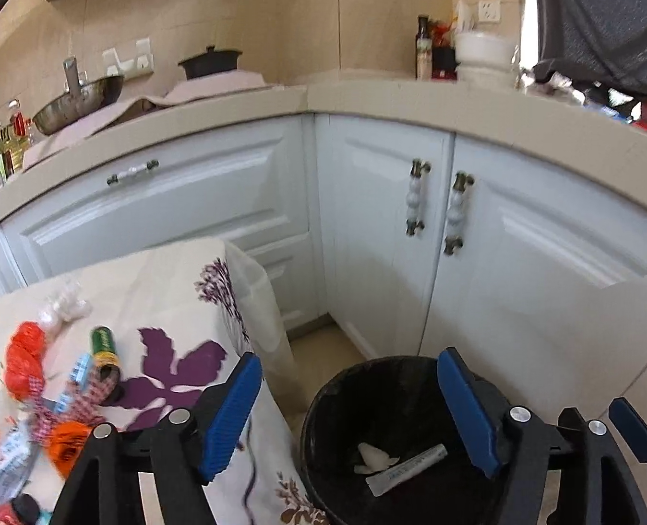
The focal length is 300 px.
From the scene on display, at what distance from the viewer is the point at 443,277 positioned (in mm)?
425

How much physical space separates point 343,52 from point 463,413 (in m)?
0.808

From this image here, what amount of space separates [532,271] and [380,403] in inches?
11.07

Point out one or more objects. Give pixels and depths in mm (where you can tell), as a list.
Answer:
- orange net bag (25,364)
- dark pot (209,62): 642 mm
- white cabinets (513,255): 299 mm
- green battery-like cylinder (104,349): 173 mm
- long white sachet (407,469): 337 mm
- crumpled white tissue (374,457): 374 mm

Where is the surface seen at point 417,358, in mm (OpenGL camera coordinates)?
(132, -135, -384)

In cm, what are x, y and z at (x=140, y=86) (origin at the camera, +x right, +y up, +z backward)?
(-67.3, 64.2, -76.9)

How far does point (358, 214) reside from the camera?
59.3cm

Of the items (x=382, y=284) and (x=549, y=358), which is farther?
(x=382, y=284)

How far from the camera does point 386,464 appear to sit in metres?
0.360

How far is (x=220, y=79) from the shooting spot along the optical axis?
61.7 cm

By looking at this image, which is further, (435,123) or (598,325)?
(435,123)

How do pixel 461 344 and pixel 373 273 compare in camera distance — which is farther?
pixel 373 273

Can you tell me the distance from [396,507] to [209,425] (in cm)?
38.5

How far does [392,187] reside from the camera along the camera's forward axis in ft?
1.540

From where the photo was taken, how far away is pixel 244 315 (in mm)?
401

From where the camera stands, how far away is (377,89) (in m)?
0.381

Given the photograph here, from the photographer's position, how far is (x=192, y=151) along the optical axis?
53.5 cm

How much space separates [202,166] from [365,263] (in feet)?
1.346
